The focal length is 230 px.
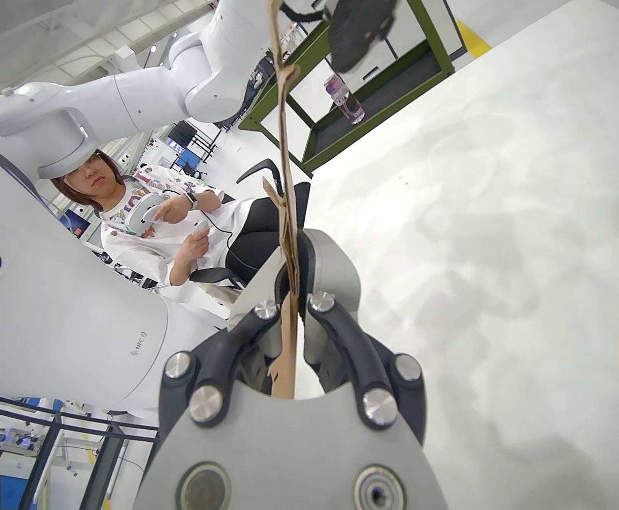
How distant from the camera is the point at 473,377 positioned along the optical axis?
0.656 feet

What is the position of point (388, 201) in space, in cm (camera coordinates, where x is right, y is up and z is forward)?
(14.2, 7.0, 38.3)

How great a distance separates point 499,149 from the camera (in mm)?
276

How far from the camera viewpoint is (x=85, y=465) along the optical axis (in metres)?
2.107

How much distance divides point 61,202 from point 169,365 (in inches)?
213.23

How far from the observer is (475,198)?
274 mm

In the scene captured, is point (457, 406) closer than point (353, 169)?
Yes

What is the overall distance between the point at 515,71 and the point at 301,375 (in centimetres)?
56.0

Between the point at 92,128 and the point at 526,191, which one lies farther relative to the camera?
the point at 92,128

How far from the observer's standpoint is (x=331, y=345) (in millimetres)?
73

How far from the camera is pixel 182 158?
4628mm

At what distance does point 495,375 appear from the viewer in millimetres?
189

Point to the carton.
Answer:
(287, 192)

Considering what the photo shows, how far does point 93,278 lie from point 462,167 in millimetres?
557

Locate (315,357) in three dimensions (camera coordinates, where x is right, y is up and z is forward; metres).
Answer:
(0.004, -0.043, 0.084)

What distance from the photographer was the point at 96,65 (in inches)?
156.18

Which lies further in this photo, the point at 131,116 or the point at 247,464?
the point at 131,116

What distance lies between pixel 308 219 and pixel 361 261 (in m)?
0.208
